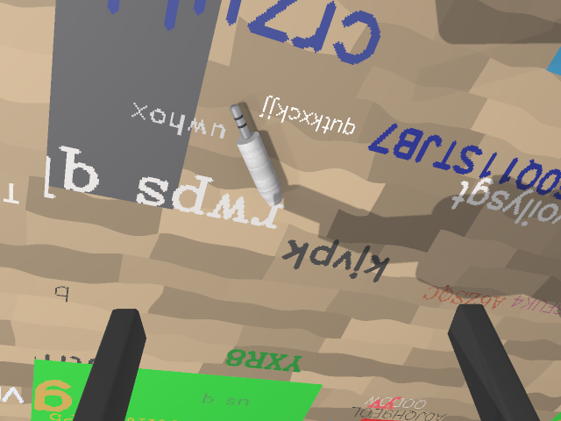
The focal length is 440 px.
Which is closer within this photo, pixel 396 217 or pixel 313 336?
pixel 396 217

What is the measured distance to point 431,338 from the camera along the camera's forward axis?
261mm

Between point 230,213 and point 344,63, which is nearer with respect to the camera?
point 344,63

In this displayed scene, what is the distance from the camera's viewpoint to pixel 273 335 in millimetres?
241

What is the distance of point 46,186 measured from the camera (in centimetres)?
17.5

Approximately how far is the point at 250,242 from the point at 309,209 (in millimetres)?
32

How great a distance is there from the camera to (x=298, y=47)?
16.0 centimetres

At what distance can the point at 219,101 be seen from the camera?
0.546 feet

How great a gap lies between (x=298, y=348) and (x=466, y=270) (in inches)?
4.00

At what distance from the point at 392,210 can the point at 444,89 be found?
0.06m

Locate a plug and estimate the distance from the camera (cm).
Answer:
[257,160], 17.1 cm

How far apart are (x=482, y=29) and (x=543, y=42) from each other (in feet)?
0.09

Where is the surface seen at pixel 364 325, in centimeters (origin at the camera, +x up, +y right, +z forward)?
(-6.5, 4.7, 24.7)

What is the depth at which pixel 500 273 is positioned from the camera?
0.24 meters

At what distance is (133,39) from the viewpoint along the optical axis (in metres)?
0.15

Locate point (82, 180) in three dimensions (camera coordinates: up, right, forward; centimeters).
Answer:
(1.2, -7.9, 17.6)

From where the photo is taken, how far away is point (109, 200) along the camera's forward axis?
0.599 ft

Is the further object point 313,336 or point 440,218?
point 313,336
